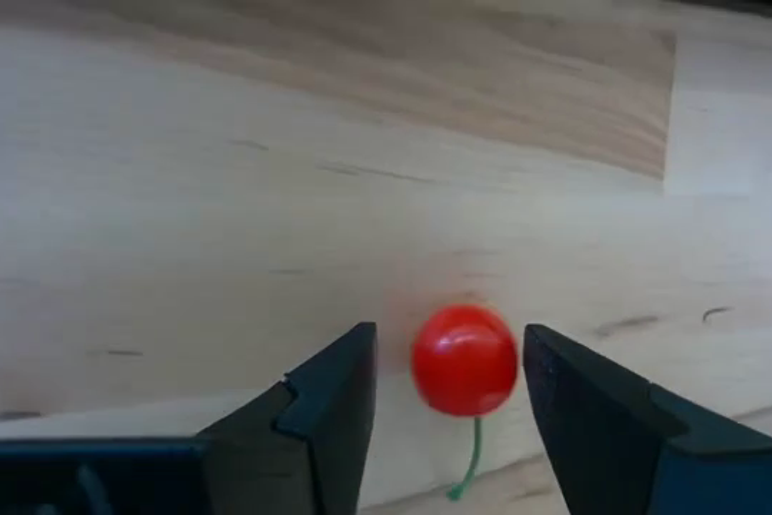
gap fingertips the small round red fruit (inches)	0.4
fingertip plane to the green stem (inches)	0.3
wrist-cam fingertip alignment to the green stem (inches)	right: 0.1, down: 2.2
